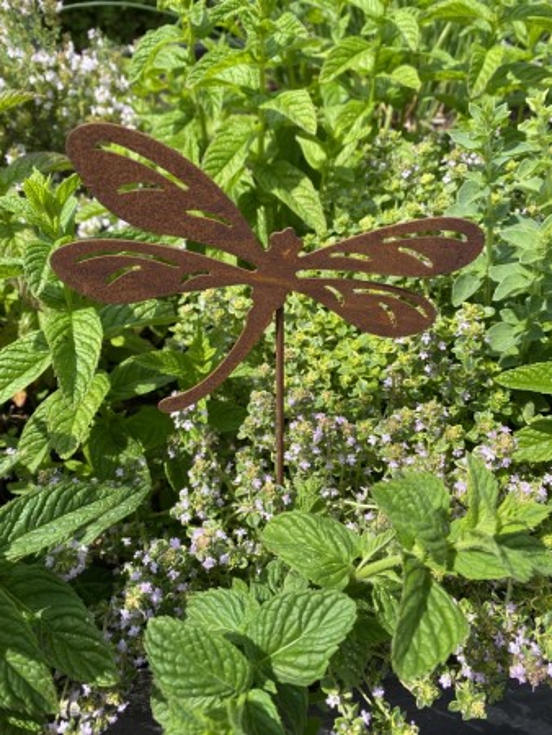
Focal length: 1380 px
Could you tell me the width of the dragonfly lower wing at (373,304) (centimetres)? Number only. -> 2.3
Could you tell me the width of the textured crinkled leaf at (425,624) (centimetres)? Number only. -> 3.1
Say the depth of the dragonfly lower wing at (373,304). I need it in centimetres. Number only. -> 65.4
